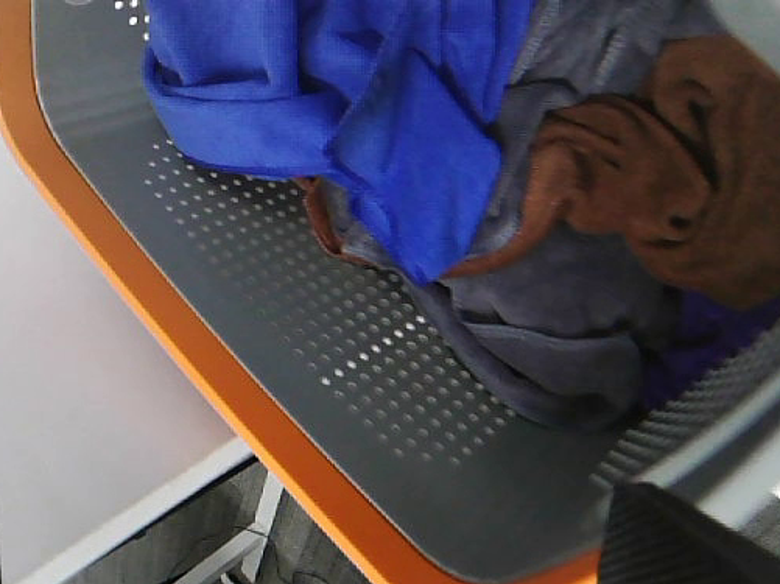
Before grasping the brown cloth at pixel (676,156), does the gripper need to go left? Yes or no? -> no
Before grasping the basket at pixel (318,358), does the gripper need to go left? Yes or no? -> no
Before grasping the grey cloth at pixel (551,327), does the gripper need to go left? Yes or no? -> no
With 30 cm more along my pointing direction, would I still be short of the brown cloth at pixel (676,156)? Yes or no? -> no
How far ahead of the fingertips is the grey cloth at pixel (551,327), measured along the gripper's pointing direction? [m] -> 0.249 m forward.
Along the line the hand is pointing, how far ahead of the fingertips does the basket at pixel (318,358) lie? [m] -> I'd say 0.279 m.
